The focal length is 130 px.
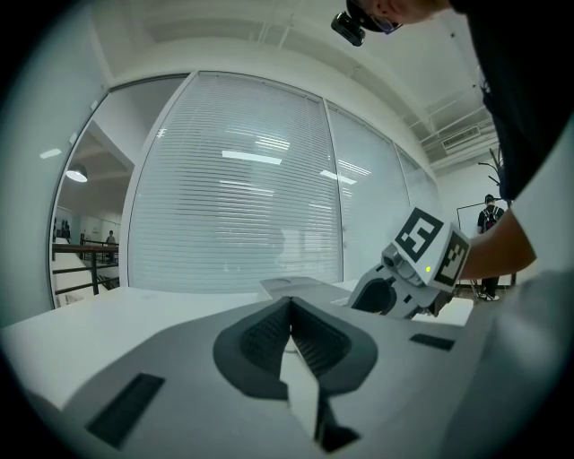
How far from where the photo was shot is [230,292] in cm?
51.8

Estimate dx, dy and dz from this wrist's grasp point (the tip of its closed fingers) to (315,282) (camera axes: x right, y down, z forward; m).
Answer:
(0.075, 0.108, 0.277)

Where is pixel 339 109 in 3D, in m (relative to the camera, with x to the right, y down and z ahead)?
(0.461, -1.066, 0.929)

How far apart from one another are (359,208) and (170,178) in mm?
1055

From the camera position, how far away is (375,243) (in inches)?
33.33

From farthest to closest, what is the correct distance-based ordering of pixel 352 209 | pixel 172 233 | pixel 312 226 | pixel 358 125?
pixel 358 125 → pixel 352 209 → pixel 312 226 → pixel 172 233

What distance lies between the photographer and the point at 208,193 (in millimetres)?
533

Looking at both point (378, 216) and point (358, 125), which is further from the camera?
point (358, 125)

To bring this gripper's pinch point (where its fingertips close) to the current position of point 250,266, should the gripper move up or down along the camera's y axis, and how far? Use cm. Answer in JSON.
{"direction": "down", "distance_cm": 10.9}

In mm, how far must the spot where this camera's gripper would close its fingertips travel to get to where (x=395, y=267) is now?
142

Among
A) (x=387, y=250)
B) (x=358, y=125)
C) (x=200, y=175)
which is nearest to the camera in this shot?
(x=387, y=250)

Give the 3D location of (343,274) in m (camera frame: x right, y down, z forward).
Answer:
(0.321, 0.260, 0.719)

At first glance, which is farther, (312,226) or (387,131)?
(387,131)

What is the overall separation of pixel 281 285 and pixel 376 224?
0.846 meters

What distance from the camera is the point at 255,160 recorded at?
2.050ft

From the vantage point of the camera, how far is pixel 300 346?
83 mm

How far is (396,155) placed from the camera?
1.174m

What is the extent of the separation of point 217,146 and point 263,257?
587 mm

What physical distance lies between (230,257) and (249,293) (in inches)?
6.80

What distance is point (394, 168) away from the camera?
109.5cm

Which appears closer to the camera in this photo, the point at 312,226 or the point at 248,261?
the point at 248,261

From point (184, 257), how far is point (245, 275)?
0.872 ft

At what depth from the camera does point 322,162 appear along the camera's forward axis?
770mm

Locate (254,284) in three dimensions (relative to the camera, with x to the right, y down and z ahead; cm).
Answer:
(-14.5, 24.2, 55.8)

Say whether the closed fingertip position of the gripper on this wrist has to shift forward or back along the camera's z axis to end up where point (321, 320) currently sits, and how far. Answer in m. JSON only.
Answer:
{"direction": "back", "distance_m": 0.037}

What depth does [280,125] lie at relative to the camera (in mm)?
704

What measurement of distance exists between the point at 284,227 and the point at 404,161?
71.20 inches
